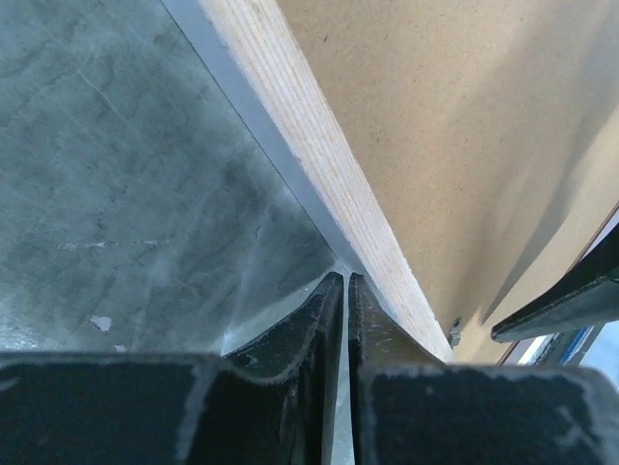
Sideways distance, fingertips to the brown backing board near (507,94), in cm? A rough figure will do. 7 centimeters to the right
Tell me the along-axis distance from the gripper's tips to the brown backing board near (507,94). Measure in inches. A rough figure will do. 3 inches
